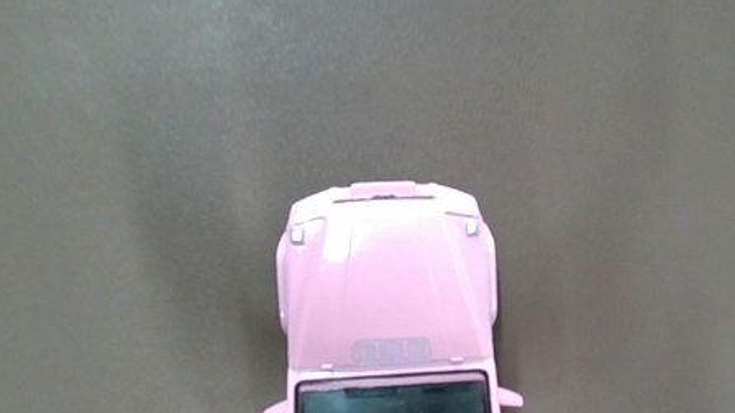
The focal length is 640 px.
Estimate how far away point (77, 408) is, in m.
0.168
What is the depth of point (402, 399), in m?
0.135
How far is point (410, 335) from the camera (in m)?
0.140
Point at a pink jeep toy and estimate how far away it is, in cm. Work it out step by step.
Pixel: (386, 261)
Edge pixels: (281, 316), (495, 302)
Size in pixels = sqrt((495 - 281)^2 + (316 - 302)^2) = 214 px
Physical size ≈ 4.9 cm
Depth = focal length * physical size / size in pixels = 640 * 4.9 / 214 = 14.7 cm
